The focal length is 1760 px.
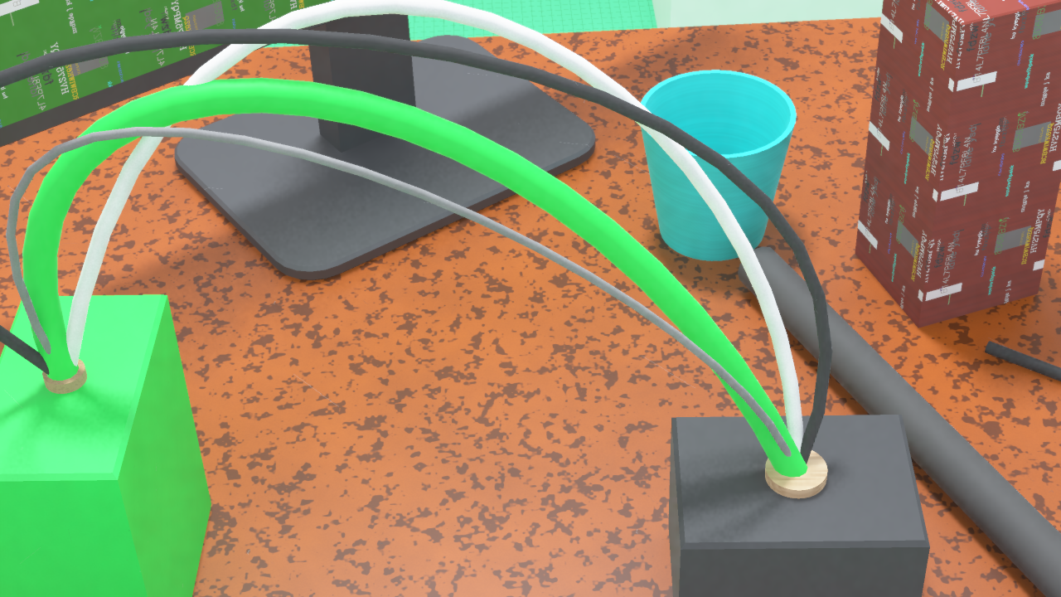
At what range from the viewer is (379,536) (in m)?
0.838

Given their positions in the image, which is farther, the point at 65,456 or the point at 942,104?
the point at 942,104

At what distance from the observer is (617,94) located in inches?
27.34

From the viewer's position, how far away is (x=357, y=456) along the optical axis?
0.880 m

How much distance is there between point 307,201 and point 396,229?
0.061 meters

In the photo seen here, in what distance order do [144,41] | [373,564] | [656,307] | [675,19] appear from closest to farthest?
1. [144,41]
2. [373,564]
3. [656,307]
4. [675,19]

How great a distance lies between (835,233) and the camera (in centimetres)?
100.6

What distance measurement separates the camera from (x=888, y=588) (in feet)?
2.438

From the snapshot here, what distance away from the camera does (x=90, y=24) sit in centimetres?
90.5

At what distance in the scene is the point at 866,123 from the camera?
1.090m

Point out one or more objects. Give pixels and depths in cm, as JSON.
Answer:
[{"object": "cup", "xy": [726, 128], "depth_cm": 100.9}]

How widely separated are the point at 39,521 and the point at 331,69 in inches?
15.90

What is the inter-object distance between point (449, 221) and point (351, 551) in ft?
0.831

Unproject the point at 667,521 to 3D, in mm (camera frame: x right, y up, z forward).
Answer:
(65, -106, 840)

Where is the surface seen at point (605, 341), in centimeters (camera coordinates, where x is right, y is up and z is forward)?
(4.0, -2.3, 94.1)

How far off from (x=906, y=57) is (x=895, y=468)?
230 millimetres

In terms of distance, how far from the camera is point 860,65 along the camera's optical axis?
3.742 ft

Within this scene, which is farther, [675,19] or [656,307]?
[675,19]
